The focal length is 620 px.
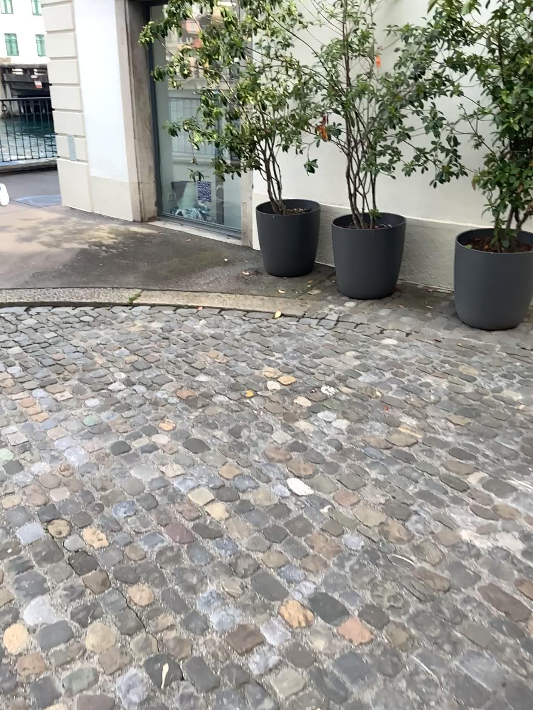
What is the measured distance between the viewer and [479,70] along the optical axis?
362cm

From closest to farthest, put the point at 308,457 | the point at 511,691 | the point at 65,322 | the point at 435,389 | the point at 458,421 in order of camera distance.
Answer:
the point at 511,691
the point at 308,457
the point at 458,421
the point at 435,389
the point at 65,322

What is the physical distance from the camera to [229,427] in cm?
298

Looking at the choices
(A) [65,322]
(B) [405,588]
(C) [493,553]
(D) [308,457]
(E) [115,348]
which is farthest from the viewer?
(A) [65,322]

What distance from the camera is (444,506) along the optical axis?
2.37m

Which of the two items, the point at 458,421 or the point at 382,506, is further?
the point at 458,421

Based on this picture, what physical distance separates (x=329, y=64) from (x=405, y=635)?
342 cm

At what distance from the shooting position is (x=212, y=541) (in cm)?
222

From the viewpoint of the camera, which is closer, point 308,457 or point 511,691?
point 511,691

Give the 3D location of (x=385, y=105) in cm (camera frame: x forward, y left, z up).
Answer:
(396, -76, 159)

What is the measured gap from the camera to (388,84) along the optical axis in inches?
153

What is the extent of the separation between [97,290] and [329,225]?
75.3 inches

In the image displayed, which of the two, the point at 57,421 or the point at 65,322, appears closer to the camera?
the point at 57,421

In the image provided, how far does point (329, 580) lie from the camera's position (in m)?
2.03

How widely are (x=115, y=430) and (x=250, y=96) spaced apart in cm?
230

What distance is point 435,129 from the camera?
3.65 metres

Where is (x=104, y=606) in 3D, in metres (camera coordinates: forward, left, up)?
(1.97, 0.51, -0.79)

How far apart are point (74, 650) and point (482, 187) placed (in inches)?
132

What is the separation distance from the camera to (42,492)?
8.30 feet

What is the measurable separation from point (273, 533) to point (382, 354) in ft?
5.65

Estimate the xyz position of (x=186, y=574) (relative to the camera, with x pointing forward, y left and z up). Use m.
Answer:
(2.09, 0.27, -0.73)

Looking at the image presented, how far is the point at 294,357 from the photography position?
369 cm

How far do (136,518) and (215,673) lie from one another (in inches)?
30.4
